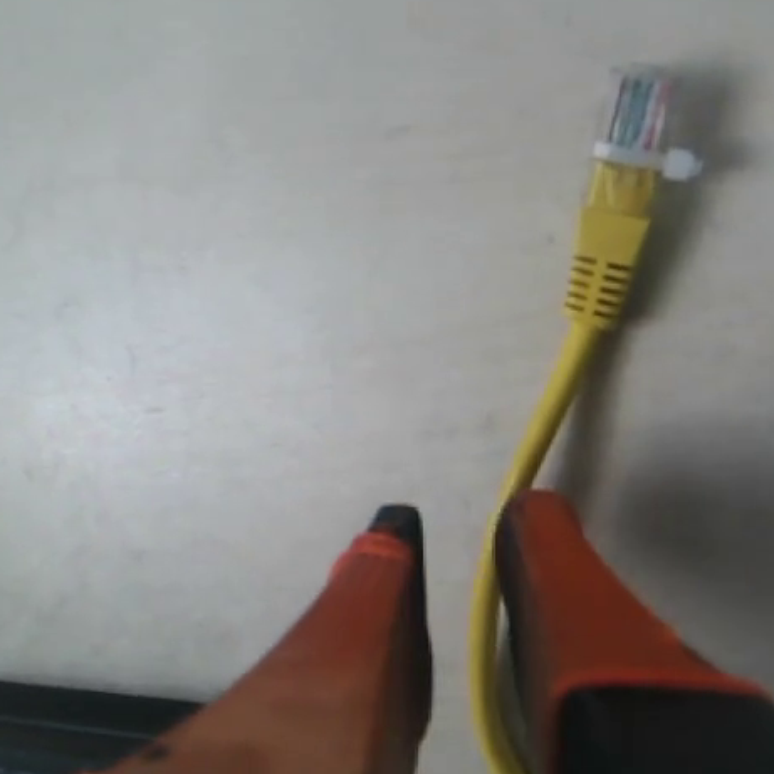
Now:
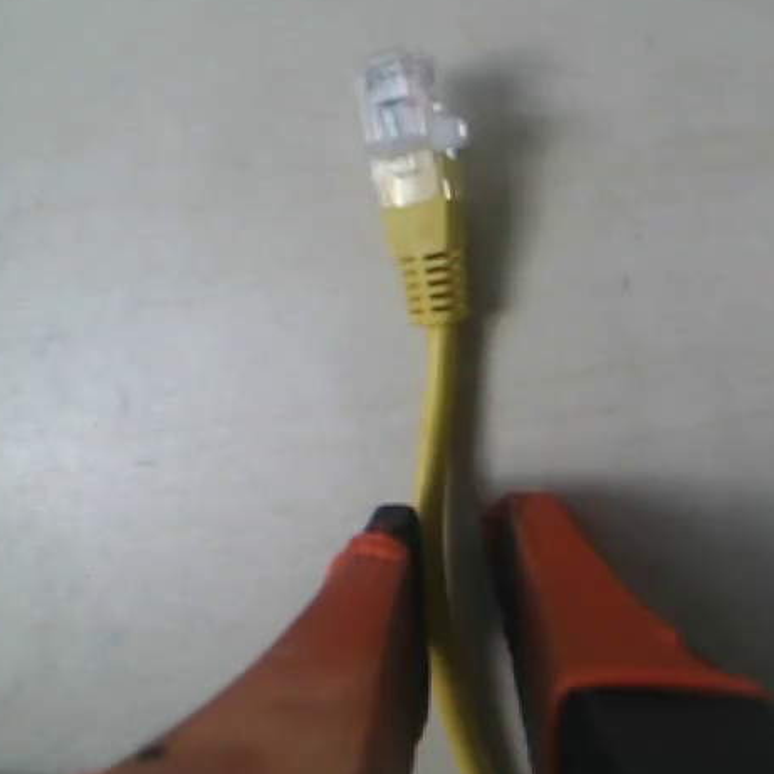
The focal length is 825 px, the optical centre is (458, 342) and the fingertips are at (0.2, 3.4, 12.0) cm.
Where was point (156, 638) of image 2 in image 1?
[173, 557]
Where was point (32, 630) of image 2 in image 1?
[69, 553]
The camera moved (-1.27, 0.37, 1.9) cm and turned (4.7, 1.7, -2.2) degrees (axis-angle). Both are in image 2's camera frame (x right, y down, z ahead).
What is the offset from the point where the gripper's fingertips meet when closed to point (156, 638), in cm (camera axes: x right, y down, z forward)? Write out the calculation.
Match in image 1: (173, 557)
Lens distortion: small
Corrected for the turn = (173, 557) rotated by (-4.7, -1.7, 2.2) degrees = (128, 622)
Disparity in x = 128 - 156 = -28 px
Pixels from centre = 128 - 458 = -330 px
Depth = (focal length * move right - pixels from centre * move ahead) / disparity = (825 * (-1.27) - (-330) * 1.9) / (-28) = (-1047.75 - (-627)) / (-28) = -420.75 / (-28) = 15.0 cm
Right of the camera = (x - centre x) * depth / focal length = (156 - 458) * 15.0 / 825 = -5.5 cm
Down from the camera = (y - centre y) * depth / focal length = (638 - 342) * 15.0 / 825 = 5.4 cm
From the fingertips = (right, down, depth) - fingertips = (-5.5, 5.4, 15.0) - (0.2, 3.4, 12.0) = (-5.7, 2.0, 3.0) cm
Between the fingers? no
